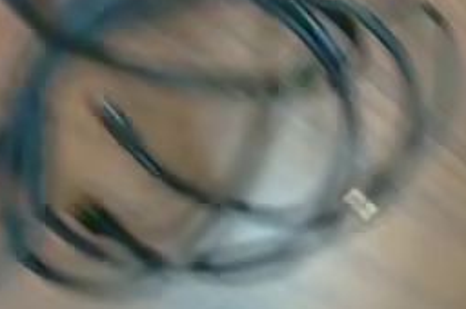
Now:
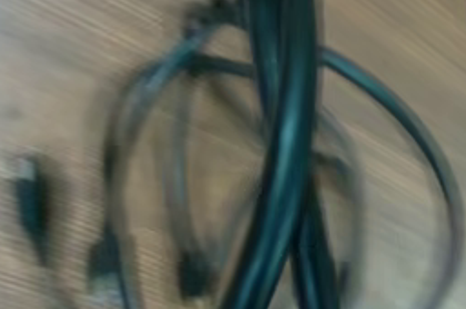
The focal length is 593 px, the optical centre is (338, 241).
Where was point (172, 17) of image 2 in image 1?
out of view
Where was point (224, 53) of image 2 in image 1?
out of view
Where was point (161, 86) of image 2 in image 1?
out of view
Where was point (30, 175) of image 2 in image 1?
out of view
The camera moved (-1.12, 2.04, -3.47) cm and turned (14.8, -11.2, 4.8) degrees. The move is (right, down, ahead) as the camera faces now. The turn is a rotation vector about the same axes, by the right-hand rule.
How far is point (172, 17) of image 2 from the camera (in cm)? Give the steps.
Match in image 1: out of view, so can't triangulate
Estimated depth: about 29.0 cm
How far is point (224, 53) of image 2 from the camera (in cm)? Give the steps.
Match in image 1: out of view, so can't triangulate
Estimated depth: about 30.4 cm
